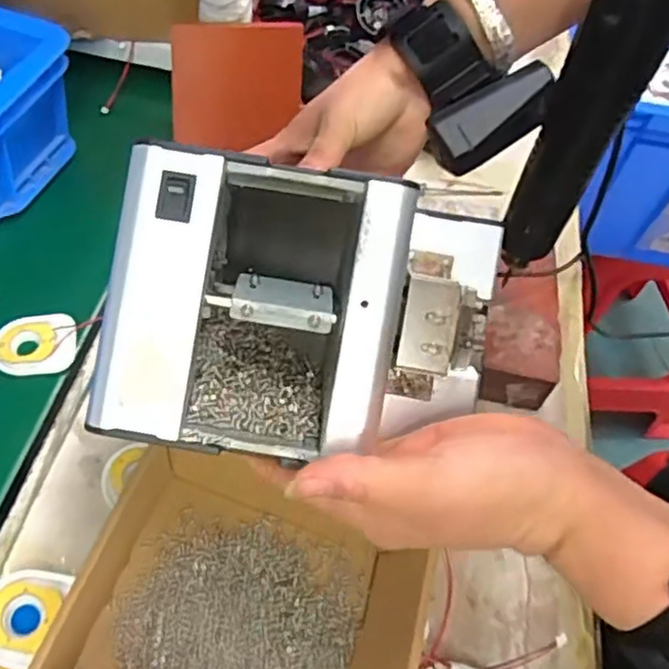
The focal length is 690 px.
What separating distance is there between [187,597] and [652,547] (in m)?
0.238

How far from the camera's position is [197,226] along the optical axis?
0.284 meters

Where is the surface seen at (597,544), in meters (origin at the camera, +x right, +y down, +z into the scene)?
(0.089, 0.071, 0.263)

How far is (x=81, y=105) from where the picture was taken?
2.103 feet

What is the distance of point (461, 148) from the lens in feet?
1.213

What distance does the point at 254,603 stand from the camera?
1.267ft

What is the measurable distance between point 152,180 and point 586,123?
21.5cm

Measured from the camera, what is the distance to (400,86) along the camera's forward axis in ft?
1.255

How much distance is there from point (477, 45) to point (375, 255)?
0.164 meters

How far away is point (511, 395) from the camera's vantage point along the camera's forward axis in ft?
1.608

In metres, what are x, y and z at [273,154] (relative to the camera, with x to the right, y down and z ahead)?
(-0.039, -0.109, 0.399)

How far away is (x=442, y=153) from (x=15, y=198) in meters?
0.370

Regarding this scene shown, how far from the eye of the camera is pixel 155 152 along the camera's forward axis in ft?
0.917

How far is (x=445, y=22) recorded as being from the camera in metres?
0.372

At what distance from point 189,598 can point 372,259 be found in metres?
0.220

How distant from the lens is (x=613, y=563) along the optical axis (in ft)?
0.858

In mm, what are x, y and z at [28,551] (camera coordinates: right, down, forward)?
(-179, 122, 395)

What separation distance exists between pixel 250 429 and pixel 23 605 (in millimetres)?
185
